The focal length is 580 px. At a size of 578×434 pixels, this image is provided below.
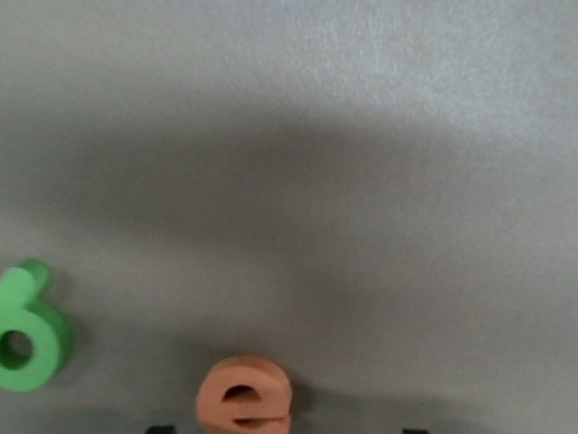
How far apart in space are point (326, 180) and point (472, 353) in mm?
63

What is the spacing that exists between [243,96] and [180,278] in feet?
0.167

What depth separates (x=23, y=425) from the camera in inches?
6.64

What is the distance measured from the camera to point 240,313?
159 mm

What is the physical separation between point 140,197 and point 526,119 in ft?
0.332

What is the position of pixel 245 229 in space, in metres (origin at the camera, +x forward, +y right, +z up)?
(0.154, -0.011, -0.003)

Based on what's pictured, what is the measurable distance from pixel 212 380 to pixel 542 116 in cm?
11.0

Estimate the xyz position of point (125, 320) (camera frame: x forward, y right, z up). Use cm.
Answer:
(16.1, -4.5, -2.8)

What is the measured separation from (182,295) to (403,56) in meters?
0.085

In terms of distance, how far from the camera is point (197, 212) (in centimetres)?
15.5

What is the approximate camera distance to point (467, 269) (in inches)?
5.99

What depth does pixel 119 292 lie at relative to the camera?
0.160 metres

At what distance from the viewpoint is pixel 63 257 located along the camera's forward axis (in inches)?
6.26

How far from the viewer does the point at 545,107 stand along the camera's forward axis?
5.66 inches

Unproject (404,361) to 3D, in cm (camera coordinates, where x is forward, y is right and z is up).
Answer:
(15.8, 3.2, -4.0)

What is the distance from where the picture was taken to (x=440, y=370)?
158 millimetres

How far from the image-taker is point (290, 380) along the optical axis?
0.161 m

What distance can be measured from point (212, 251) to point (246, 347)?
29mm
